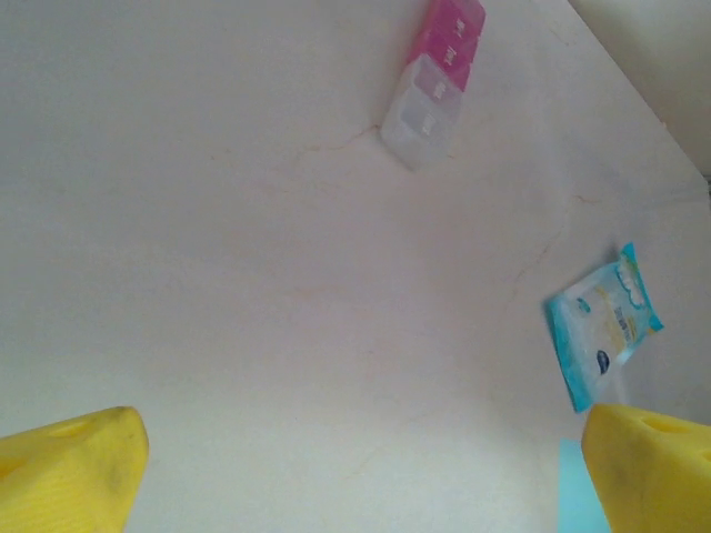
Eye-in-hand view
> For this photo, is point (159, 213) or point (272, 124) closer to the camera?
A. point (159, 213) B. point (272, 124)
A
> I need to know: is point (479, 87) over 200 millimeters from the camera?
A. Yes B. No
A
> How far does point (227, 501) lie from the point of view of this shot?
A. 106 millimeters B. 170 millimeters
B
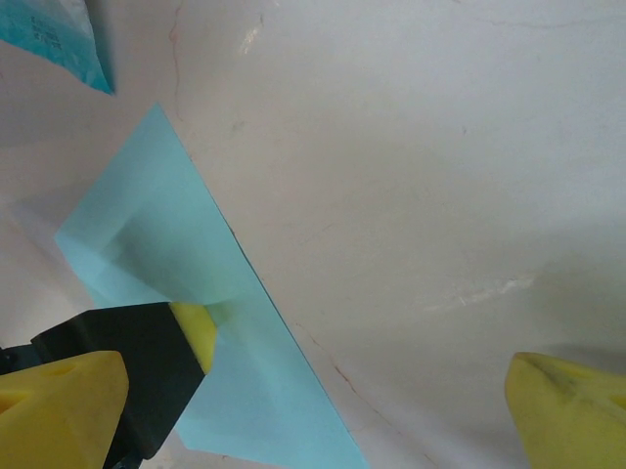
> For this photo, is point (230, 405) or point (235, 284) closer to the camera?
A. point (235, 284) B. point (230, 405)
A
> I need to know: is point (470, 434) over 60 millimeters from the camera?
A. Yes B. No
A
> How far does point (137, 167) lie from the point of view of this shot?
A. 363 millimeters B. 181 millimeters C. 90 millimeters D. 45 millimeters
B
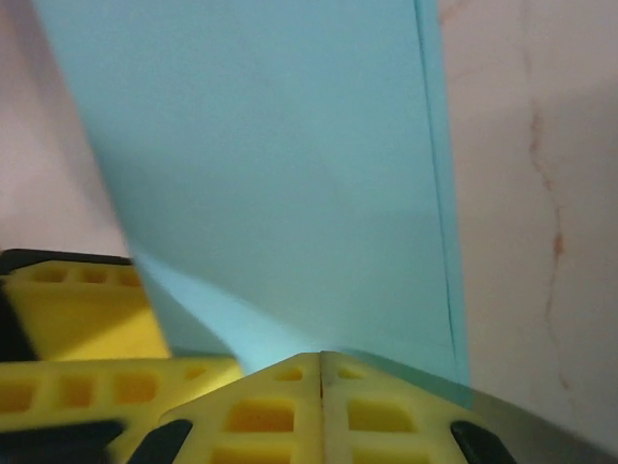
> For this photo, is point (376, 449) or point (277, 297) closer to the camera?
A. point (376, 449) B. point (277, 297)
A
> I need to know: is point (245, 294) over 40 millimeters from the camera?
A. Yes B. No
A
> How far does point (402, 80) lie from the point of view of this shot?
A. 136 millimeters B. 62 millimeters
B
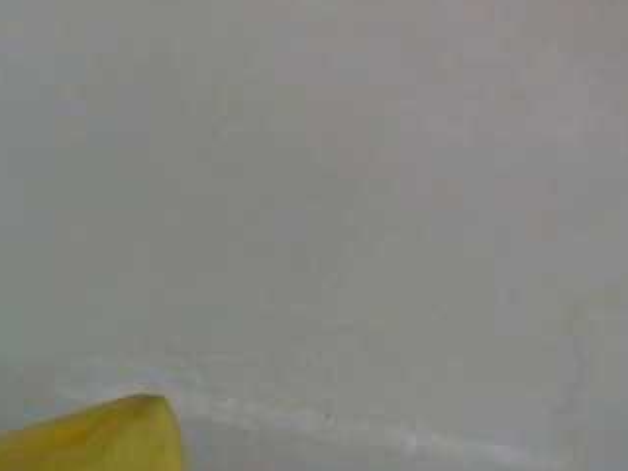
> I need to know: is point (26, 218) over 350 millimeters from the camera?
A. Yes B. No
B
> How far does point (322, 32) lie from the point of view of this shot?
A. 148 millimeters B. 87 millimeters
A
